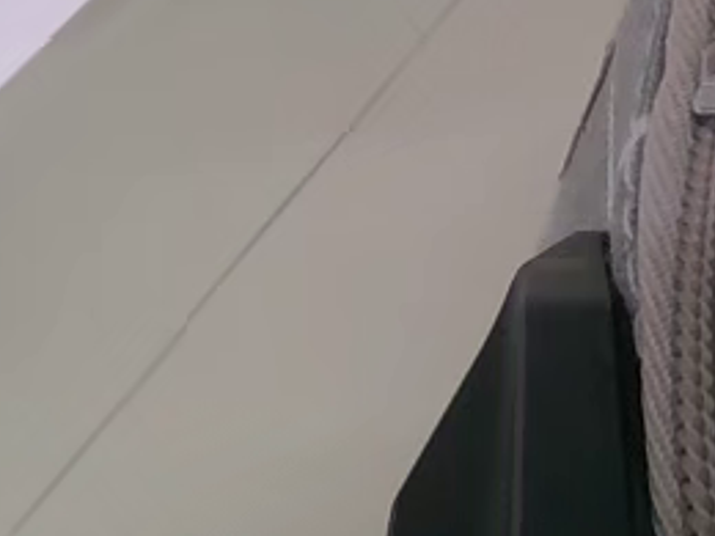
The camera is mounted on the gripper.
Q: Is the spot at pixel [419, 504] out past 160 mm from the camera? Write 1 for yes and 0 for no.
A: 0
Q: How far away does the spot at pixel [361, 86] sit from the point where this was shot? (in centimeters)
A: 34.1 cm
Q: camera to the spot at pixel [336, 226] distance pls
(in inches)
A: 11.6 in
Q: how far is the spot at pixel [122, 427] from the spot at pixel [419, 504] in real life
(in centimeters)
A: 24.0 cm
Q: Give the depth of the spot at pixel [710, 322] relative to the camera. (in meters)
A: 0.067 m
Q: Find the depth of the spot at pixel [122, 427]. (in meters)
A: 0.296 m
